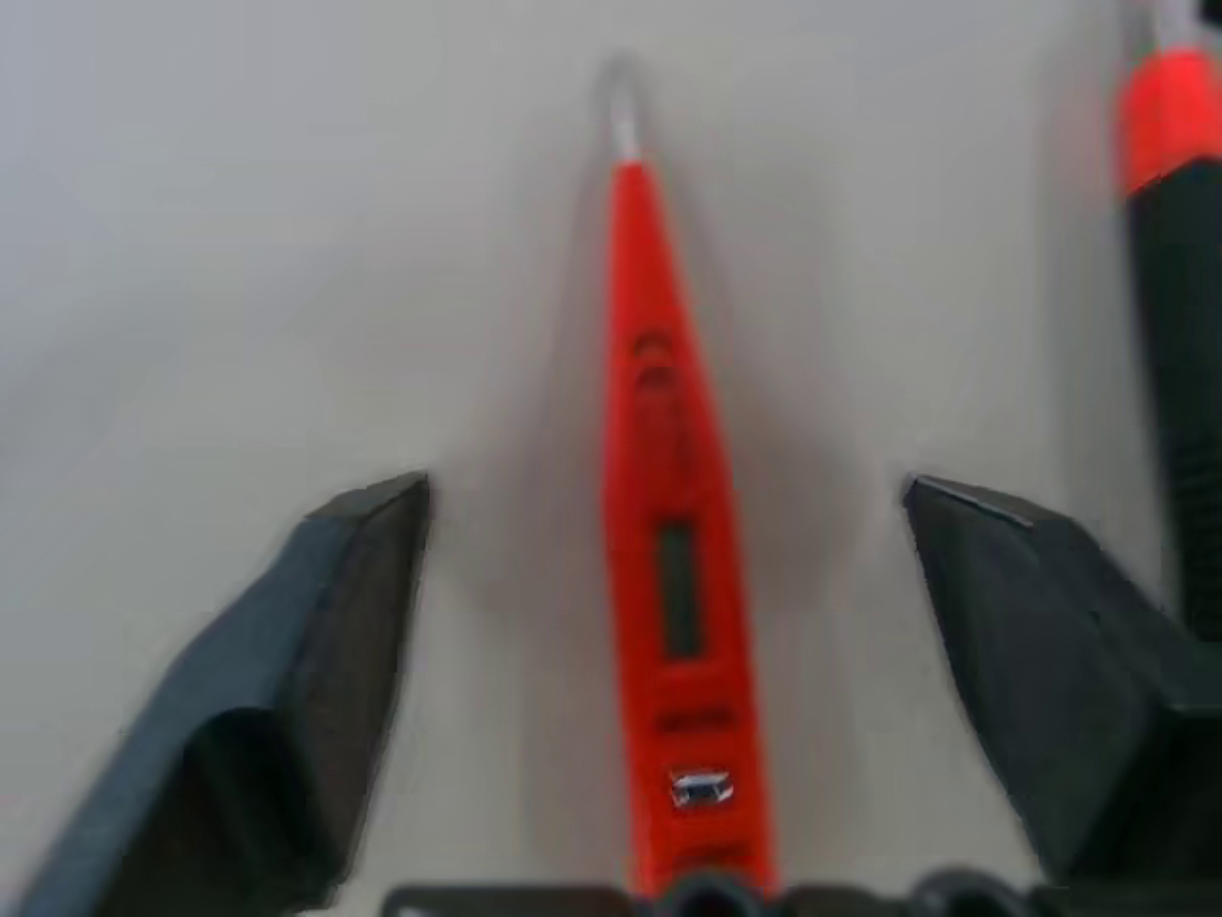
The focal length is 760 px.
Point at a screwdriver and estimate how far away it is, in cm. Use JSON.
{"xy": [697, 791], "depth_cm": 9.0}
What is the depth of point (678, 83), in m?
0.107
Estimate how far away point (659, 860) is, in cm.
8.8
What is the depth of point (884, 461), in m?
0.104
